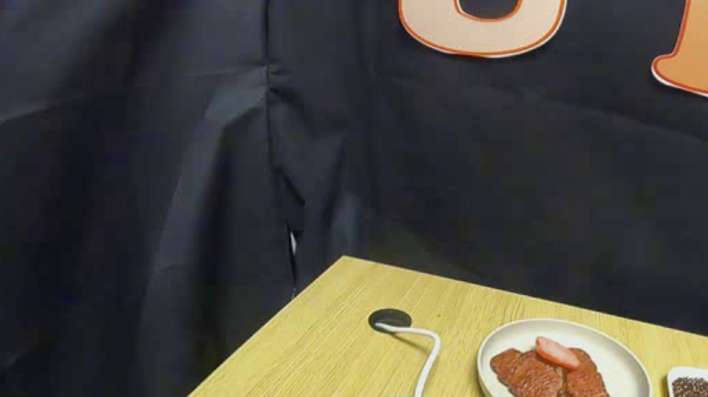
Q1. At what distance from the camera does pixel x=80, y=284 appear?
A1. Maybe 0.628 m.

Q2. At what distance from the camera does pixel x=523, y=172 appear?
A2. Maybe 0.697 m.

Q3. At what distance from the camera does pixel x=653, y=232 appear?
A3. Maybe 0.593 m.

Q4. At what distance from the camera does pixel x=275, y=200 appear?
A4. Maybe 0.879 m.

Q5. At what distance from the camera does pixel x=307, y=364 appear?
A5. Maybe 0.458 m.

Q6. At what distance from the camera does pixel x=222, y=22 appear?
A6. Maybe 0.730 m.

